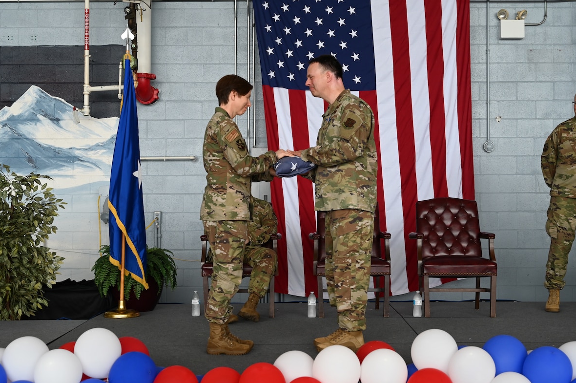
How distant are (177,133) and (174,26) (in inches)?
42.6

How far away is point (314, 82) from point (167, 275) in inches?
92.8

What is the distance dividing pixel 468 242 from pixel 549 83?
6.50ft

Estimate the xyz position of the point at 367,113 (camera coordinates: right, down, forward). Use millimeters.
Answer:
(448, -437, 2982)

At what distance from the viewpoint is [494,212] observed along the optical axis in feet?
17.5

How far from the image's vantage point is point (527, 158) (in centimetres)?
533

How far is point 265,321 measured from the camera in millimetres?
4052

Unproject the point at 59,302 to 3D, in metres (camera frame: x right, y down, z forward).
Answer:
(-1.92, 0.93, 4.46)

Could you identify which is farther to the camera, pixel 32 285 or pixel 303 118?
pixel 303 118

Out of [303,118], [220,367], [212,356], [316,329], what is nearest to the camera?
[220,367]

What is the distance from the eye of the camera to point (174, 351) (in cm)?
311

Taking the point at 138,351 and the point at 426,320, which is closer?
the point at 138,351

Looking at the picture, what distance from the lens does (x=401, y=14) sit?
16.9 feet

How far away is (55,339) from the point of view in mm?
3333

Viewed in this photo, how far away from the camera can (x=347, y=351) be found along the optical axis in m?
2.09

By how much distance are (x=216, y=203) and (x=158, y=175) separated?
96.5 inches

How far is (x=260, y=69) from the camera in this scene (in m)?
5.23

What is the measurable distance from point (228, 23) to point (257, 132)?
1.14 m

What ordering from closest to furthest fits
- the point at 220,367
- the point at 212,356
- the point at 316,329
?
the point at 220,367, the point at 212,356, the point at 316,329

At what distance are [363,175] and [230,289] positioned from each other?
995 millimetres

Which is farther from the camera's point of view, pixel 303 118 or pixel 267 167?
pixel 303 118

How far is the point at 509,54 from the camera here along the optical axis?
5.34 meters

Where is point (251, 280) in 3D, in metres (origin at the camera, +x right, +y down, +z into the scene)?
(-0.28, 0.70, 4.16)
